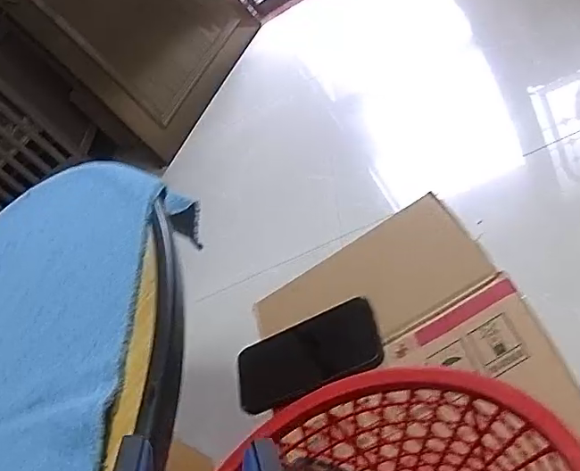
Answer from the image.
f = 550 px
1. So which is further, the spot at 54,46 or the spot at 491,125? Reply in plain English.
The spot at 54,46 is deeper.
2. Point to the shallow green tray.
I don't see any shallow green tray in this image.
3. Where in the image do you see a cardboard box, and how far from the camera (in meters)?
403,259, 0.5 m
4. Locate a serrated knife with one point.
No serrated knife in view, so I can't say.
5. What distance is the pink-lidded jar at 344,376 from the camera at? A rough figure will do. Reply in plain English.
I don't see any pink-lidded jar in this image.
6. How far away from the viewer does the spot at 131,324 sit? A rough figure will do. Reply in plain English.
About 0.4 m.
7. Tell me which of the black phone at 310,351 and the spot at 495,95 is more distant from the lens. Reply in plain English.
My answer is the spot at 495,95.
